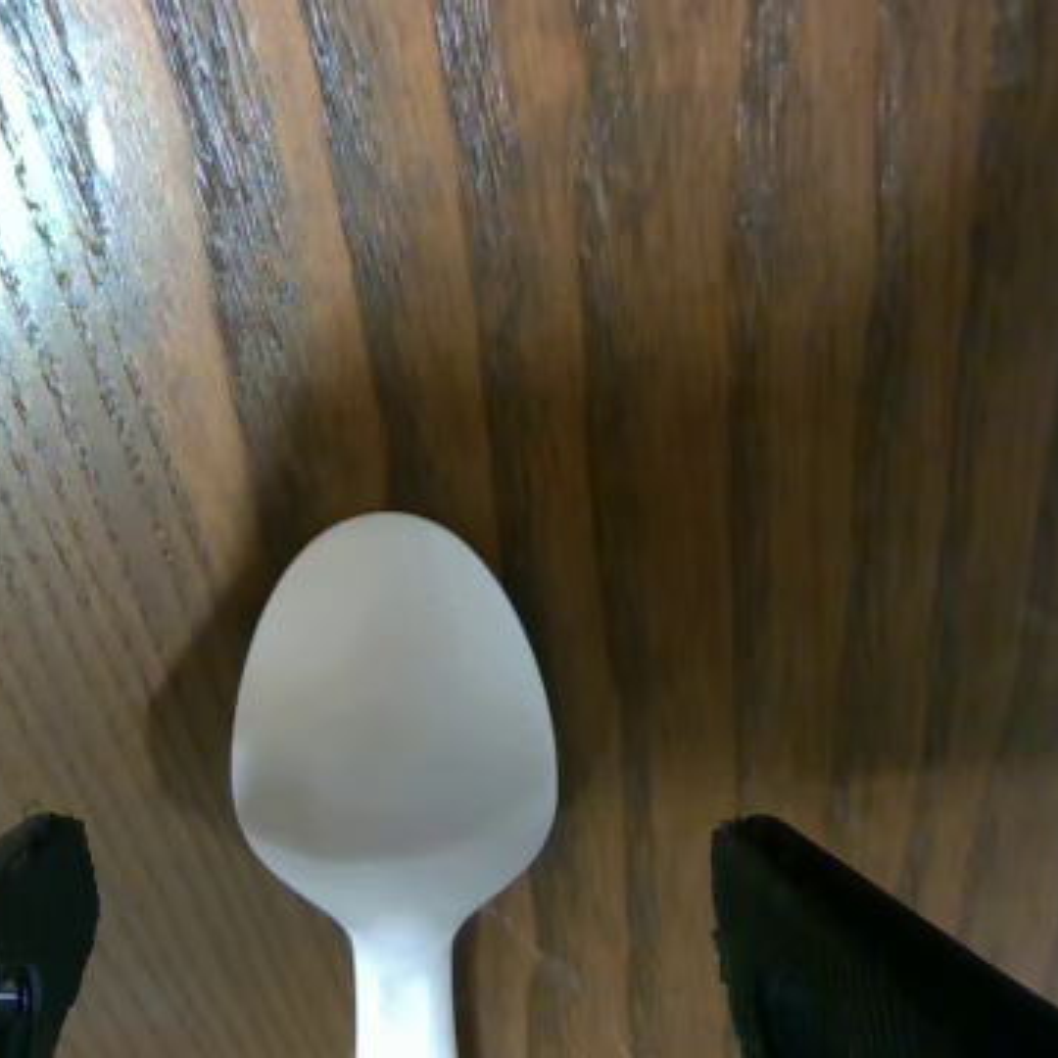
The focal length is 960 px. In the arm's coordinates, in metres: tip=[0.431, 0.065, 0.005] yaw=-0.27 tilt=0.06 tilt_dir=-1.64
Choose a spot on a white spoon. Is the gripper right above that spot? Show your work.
White spoon: at (395, 736)
Spot straight below the gripper: (379, 846)
Offset right in the image ~ 0.002 m
Offset up in the image ~ 0.012 m
Image right, in the arm's axes = (cos(yaw), sin(yaw)) = (cos(-0.27), sin(-0.27)) = (0.964, -0.267)
Image up, in the arm's axes = (-sin(yaw), cos(yaw)) = (0.267, 0.964)
Move = offset right * image right + offset up * image up = 0.002 * (0.964, -0.267) + 0.012 * (0.267, 0.964) = (0.005, 0.011) m
Goal = tip + move = (0.431, 0.065) + (0.005, 0.011) = (0.436, 0.076) m
Distance to move = sqrt(0.005**2 + 0.011**2) = 0.012 m
Lined up (within 0.02 m)? 0.012 < 0.02, so yes
